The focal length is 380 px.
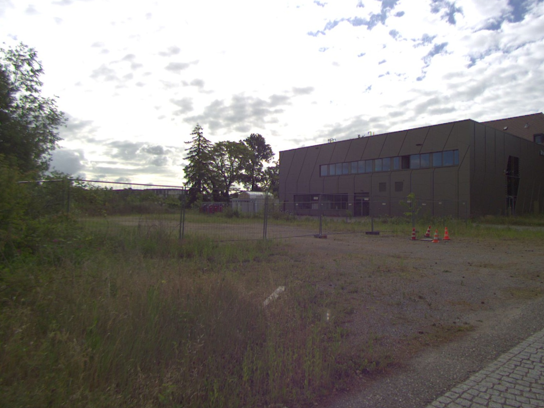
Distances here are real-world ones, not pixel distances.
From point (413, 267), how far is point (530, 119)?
81387 millimetres

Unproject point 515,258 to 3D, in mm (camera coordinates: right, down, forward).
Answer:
(7000, 1509, 10860)

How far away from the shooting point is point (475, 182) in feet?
127

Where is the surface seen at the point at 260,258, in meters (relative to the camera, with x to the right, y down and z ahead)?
(-0.31, 1.43, 10.38)

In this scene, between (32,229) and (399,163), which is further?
(399,163)

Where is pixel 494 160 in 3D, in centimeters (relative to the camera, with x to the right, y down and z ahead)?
(2457, -458, 4161)

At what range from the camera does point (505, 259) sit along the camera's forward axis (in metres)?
10.6

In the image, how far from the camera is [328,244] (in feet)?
47.1

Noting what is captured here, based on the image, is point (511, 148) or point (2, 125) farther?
point (511, 148)

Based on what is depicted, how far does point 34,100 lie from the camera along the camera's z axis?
1299 centimetres

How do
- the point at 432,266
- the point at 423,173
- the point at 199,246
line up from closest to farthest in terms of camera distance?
1. the point at 432,266
2. the point at 199,246
3. the point at 423,173

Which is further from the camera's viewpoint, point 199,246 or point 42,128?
point 42,128

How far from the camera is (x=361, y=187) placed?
48.5 m

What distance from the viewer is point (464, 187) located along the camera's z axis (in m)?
38.7

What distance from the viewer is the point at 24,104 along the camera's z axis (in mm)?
12625

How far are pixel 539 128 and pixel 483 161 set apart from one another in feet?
136

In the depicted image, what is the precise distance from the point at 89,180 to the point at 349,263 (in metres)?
7.79

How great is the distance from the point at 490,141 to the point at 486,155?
2.18 m

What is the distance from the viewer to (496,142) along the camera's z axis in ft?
139

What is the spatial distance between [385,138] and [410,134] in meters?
3.38

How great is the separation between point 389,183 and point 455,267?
37.7 metres

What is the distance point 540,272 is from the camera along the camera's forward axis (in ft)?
28.8

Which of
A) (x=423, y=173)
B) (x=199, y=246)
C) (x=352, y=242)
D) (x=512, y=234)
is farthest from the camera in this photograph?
(x=423, y=173)
